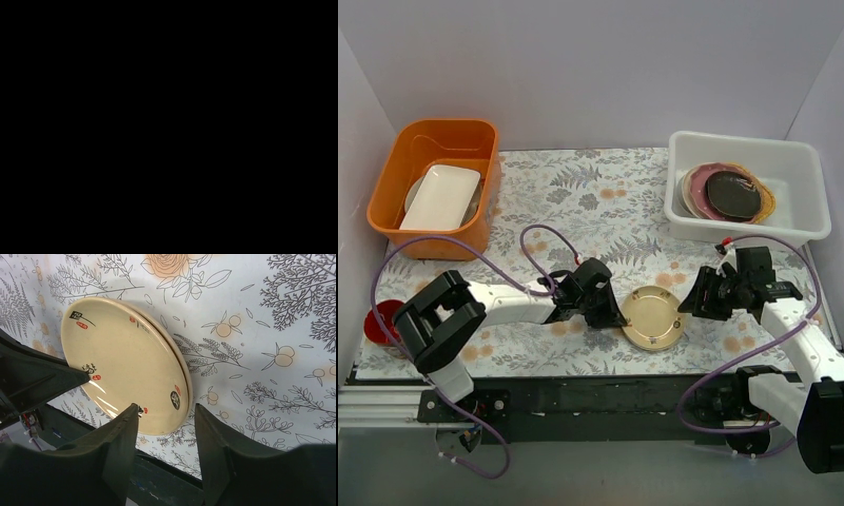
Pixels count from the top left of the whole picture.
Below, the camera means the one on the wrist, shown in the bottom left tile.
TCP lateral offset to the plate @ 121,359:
left: 0.048 metres
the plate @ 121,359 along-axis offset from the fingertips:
0.077 metres
